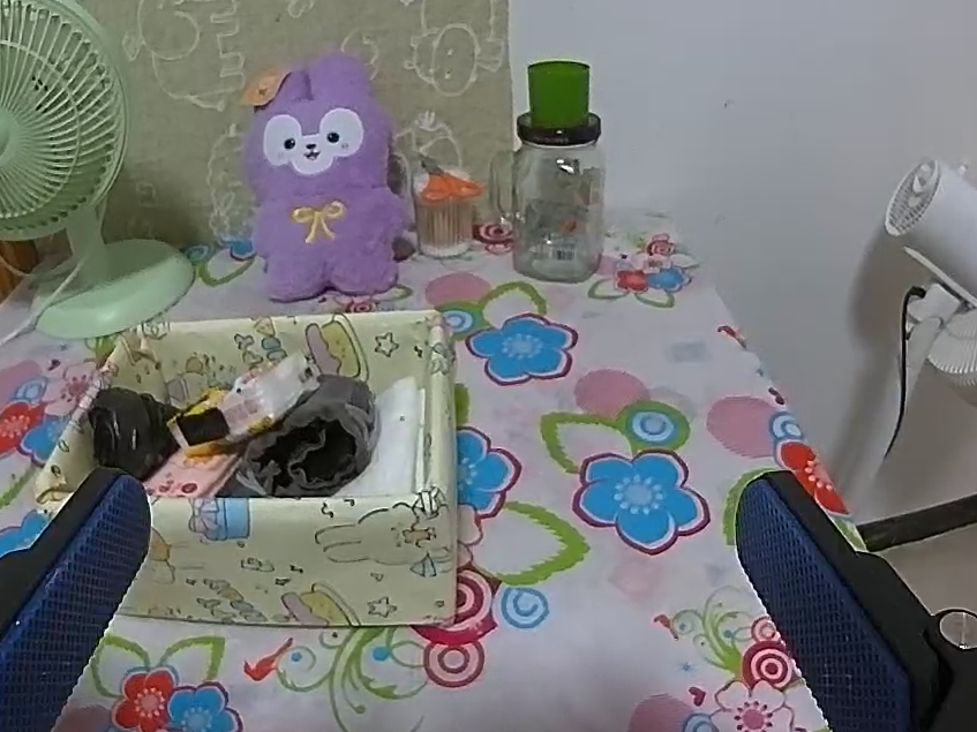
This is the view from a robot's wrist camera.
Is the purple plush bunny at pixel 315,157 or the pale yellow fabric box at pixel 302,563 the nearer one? The pale yellow fabric box sits closer.
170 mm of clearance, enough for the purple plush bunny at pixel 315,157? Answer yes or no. Yes
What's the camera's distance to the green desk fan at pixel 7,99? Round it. 45 cm, roughly.
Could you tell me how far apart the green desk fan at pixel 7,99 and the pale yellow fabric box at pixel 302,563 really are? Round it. approx 40 cm
